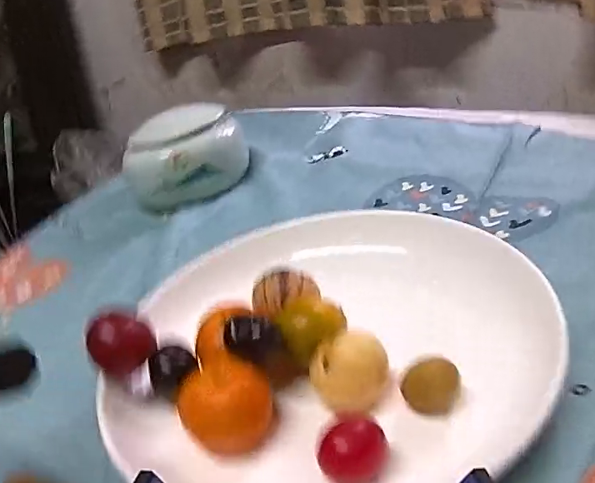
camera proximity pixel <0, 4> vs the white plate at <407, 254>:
white plate at <407, 254>
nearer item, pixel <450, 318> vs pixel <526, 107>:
pixel <450, 318>
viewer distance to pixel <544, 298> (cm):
25
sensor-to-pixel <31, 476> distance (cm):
25
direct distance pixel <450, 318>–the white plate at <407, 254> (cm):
6
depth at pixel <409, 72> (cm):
110
